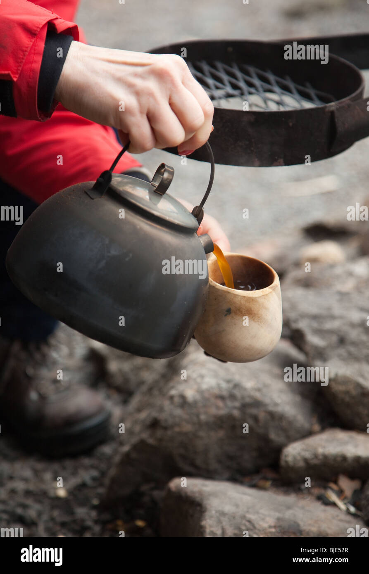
[request] How far apart are pixel (53, 50) and the kuksa cup at (241, 311) in real space, point to point?
[reply] roughly 26.3 cm
[request] Check whether the distance from the camera to the black kettle exceeds 100 cm. Answer yes or no.
[reply] no
[request] Tell me the distance between the kettle lid at (154, 197) and the black kettle at (117, 262).
[reply] roughly 6.6 cm
